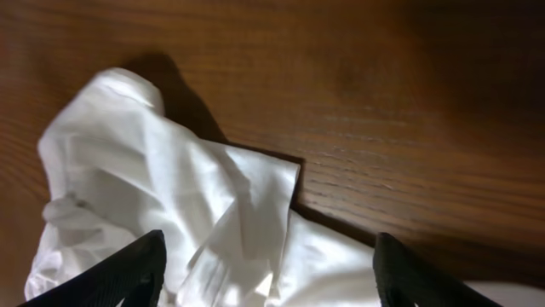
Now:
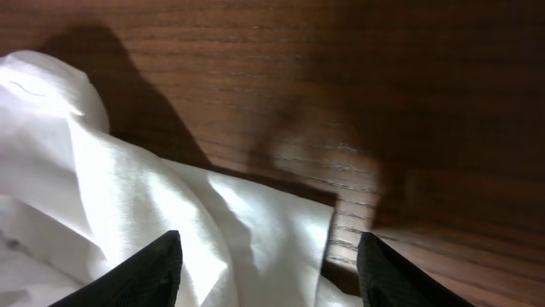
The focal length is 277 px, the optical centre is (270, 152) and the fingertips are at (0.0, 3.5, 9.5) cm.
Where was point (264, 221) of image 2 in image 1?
[258, 174]
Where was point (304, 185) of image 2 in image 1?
[284, 153]
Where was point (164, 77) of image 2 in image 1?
[202, 86]
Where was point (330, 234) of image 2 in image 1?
[299, 183]
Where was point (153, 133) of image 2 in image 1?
[192, 122]
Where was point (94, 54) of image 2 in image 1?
[157, 71]
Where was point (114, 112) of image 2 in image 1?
[168, 108]
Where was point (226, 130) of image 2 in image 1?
[238, 119]
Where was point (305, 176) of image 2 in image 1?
[285, 147]
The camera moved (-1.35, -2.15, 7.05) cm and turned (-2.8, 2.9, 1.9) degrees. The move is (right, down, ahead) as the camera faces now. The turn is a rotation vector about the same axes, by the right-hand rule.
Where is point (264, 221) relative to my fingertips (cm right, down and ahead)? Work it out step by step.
In image 1: (258, 174)
Lens distortion: small
Without the rotation = (258, 174) rotated by (2.8, -2.9, -1.9) degrees = (244, 161)
Parallax in y = 161 - 221 = -60 px
Pixels from centre = 161 - 152 = 9 px
Depth = (focal length * move down - pixels from centre * move ahead) / parallax = (277 * (-2.15) - 9 * 7.05) / (-60) = (-595.55 - 63.45) / (-60) = -659 / (-60) = 11.0 cm
Right of the camera = (x - centre x) * depth / focal length = (264 - 270) * 11.0 / 277 = -0.2 cm
Down from the camera = (y - centre y) * depth / focal length = (221 - 152) * 11.0 / 277 = 2.7 cm
Offset = (right, down, depth) - fingertips = (-0.2, 2.7, 11.0) - (0.0, 3.5, 9.5) = (-0.2, -0.8, 1.5) cm
Between the fingers? no
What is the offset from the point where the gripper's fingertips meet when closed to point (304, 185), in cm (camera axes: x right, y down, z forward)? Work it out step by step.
In image 1: (284, 153)
Lens distortion: small
Without the rotation = (284, 153) rotated by (2.8, -2.9, -1.9) degrees = (270, 139)
Parallax in y = 139 - 185 = -46 px
Pixels from centre = 139 - 152 = -13 px
Depth = (focal length * move down - pixels from centre * move ahead) / parallax = (277 * (-2.15) - (-13) * 7.05) / (-46) = (-595.55 - (-91.65)) / (-46) = -503.9 / (-46) = 11.0 cm
Right of the camera = (x - centre x) * depth / focal length = (304 - 270) * 11.0 / 277 = 1.4 cm
Down from the camera = (y - centre y) * depth / focal length = (185 - 152) * 11.0 / 277 = 1.3 cm
Offset = (right, down, depth) - fingertips = (1.4, 1.3, 11.0) - (0.0, 3.5, 9.5) = (1.4, -2.2, 1.5) cm
Between the fingers? no
